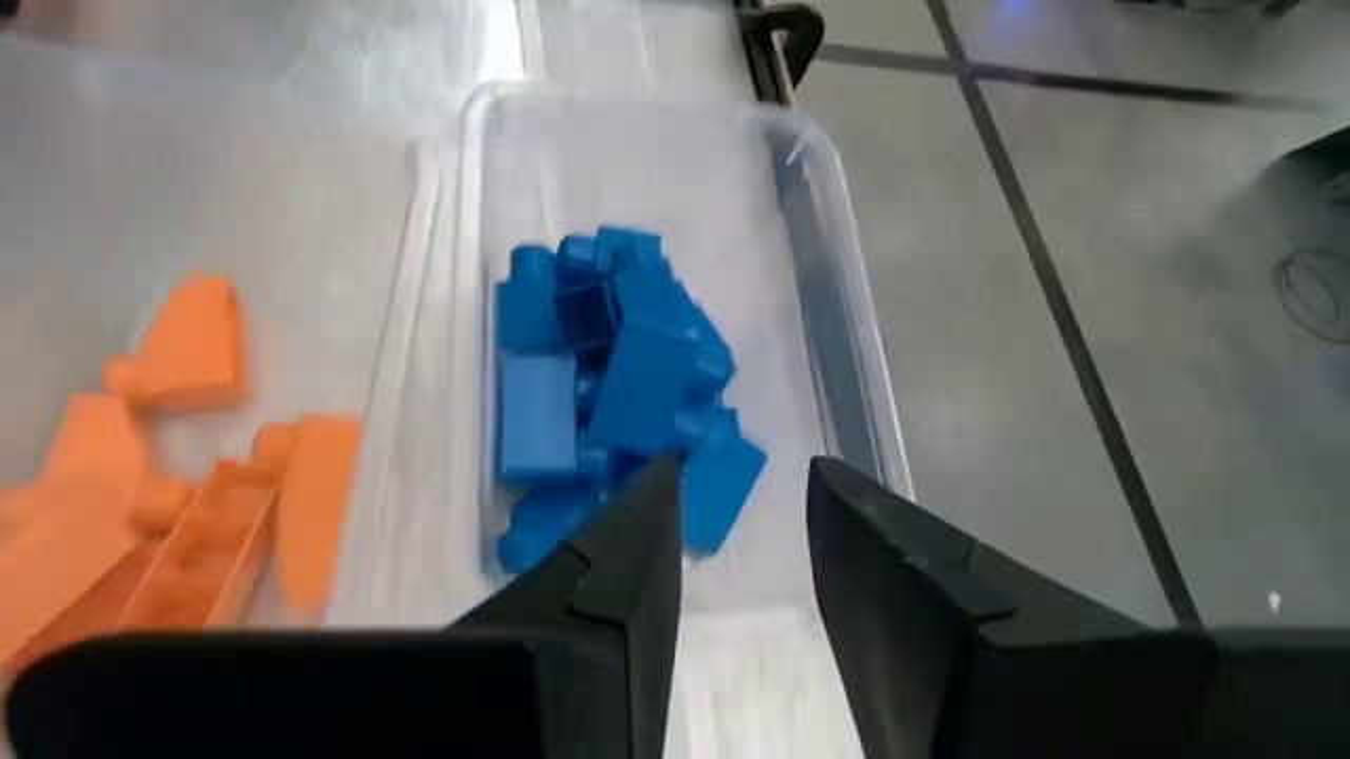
The blue cube-shaped block at 648,372 — how wide is it in reality? -> 4.1cm.
how long the blue cube-shaped block at 648,372 is? -> 6.3cm.
